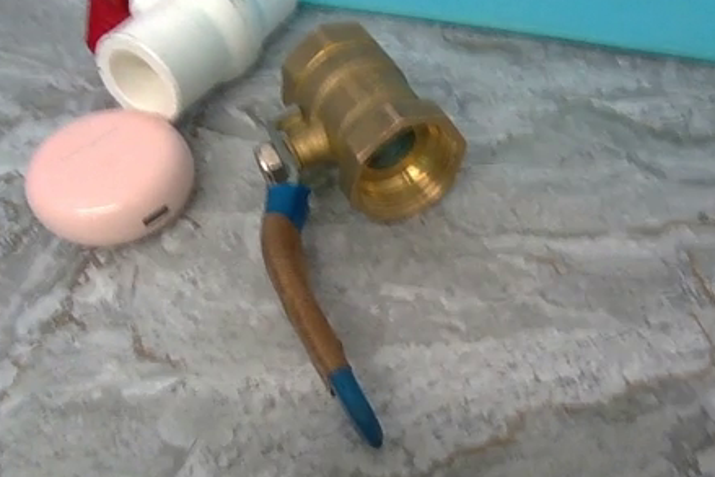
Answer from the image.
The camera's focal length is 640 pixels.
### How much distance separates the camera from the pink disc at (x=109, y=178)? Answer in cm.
18.5 cm or so.

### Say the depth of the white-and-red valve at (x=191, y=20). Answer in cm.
It's roughly 20.5 cm from the lens.

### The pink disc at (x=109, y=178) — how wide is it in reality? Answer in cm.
4.9 cm wide.

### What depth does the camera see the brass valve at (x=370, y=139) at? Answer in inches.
Looks like 6.8 in.

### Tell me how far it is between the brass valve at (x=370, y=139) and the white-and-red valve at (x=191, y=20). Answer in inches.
The distance is about 3.2 in.

